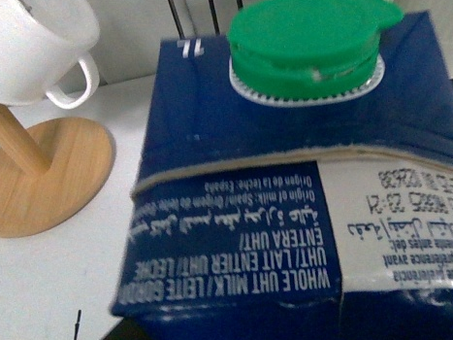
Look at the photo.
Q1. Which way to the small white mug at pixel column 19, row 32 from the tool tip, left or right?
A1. Left

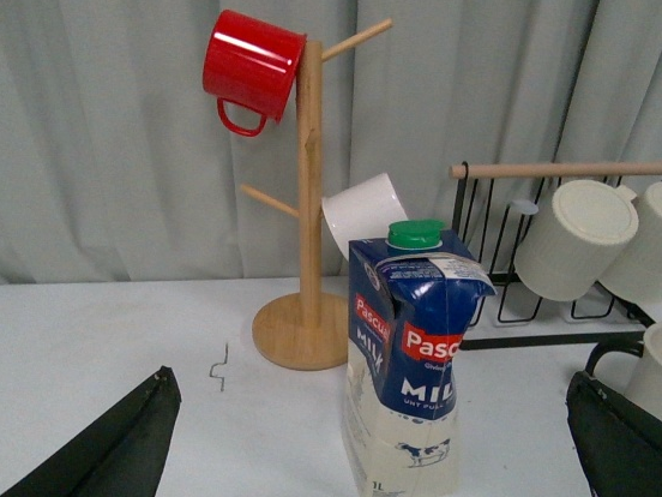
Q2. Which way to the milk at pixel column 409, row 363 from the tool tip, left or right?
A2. Right

